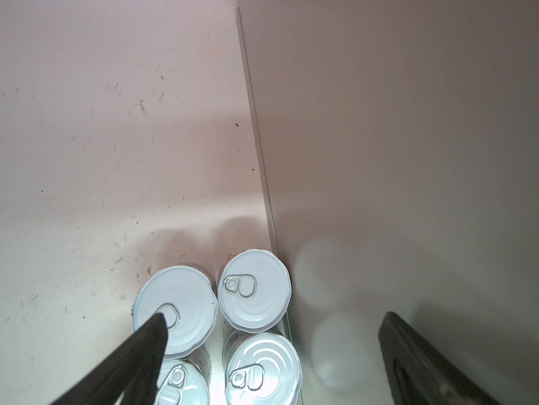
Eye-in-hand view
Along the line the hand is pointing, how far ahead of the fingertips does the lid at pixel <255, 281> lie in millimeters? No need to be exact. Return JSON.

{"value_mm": 109}

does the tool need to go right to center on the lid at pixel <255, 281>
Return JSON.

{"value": false}

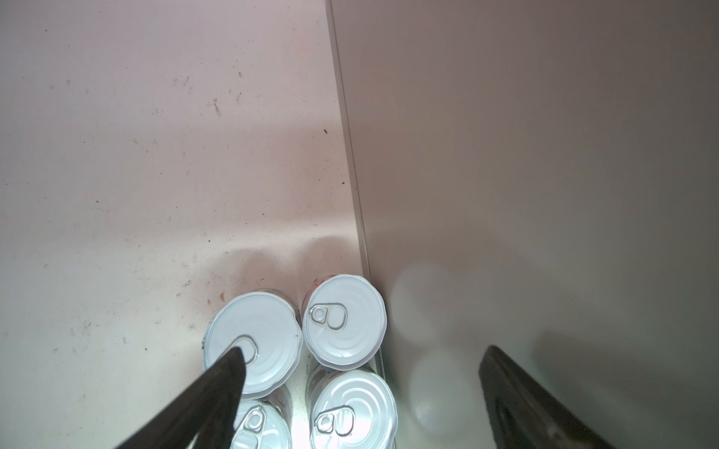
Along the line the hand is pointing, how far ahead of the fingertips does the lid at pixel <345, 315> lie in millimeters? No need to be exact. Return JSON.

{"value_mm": 102}

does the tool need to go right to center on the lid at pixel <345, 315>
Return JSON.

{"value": false}

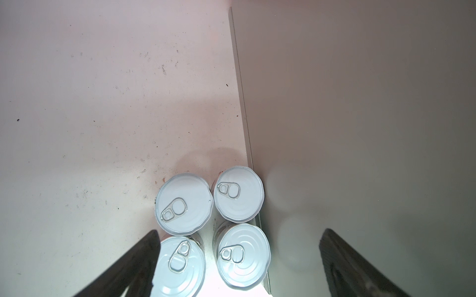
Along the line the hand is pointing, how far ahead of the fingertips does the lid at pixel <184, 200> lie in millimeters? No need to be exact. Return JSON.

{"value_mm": 107}

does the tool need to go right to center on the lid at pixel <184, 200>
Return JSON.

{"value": false}

